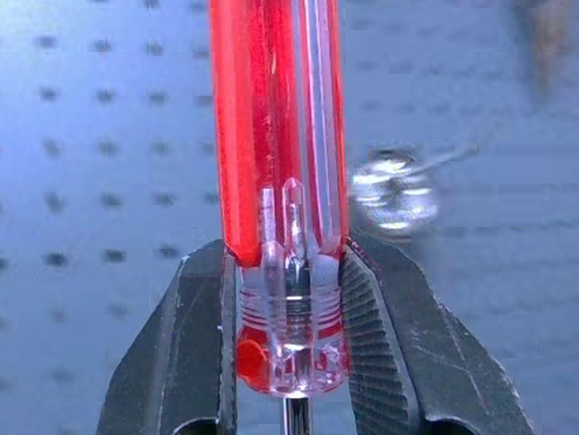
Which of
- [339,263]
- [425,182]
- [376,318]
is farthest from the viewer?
[425,182]

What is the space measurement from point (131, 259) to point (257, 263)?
0.17 m

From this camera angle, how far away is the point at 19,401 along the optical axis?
0.22 meters

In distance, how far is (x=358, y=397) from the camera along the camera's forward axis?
8.7 cm

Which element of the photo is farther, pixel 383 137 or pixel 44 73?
pixel 383 137

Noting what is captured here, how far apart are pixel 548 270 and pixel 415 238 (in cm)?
10.9

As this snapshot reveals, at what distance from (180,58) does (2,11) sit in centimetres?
8.4

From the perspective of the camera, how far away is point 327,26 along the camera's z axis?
9.4cm

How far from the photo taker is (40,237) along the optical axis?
230 millimetres

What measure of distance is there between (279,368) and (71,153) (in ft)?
0.59

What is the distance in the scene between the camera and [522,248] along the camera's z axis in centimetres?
35.7

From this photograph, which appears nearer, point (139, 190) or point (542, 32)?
point (139, 190)

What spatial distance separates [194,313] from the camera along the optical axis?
0.07 meters

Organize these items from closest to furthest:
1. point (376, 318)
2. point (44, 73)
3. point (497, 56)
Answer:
point (376, 318)
point (44, 73)
point (497, 56)

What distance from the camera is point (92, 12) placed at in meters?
0.24

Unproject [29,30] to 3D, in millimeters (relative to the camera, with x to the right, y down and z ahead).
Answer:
(-118, -85, 232)

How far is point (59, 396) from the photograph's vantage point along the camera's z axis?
0.740ft

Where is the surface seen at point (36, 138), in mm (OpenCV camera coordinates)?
(-114, -36, 232)

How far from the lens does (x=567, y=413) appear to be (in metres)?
0.36

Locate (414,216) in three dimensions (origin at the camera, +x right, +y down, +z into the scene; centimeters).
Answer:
(6.8, -0.1, 30.6)

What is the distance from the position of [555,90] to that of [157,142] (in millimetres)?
279

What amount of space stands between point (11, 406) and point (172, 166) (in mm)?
129

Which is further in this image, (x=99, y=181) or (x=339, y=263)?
(x=99, y=181)
